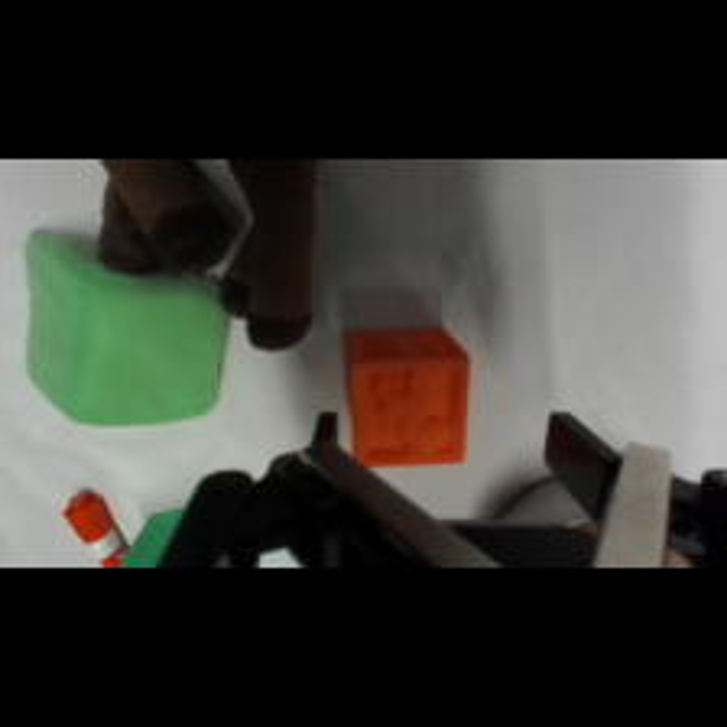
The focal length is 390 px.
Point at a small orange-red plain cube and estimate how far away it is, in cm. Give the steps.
Location: (407, 391)
Edges: (352, 397), (465, 397)
Size in the image = 465 - 352 = 113 px
True size ≈ 5.2 cm
Depth = focal length · true size / size in the image = 390 · 5.2 / 113 = 17.9 cm
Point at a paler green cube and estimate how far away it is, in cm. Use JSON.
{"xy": [108, 348], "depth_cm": 17.0}
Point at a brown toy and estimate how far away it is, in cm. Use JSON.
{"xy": [160, 215], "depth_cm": 14.2}
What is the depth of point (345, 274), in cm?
20.7
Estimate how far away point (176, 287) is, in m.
0.18
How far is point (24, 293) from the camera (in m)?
0.20
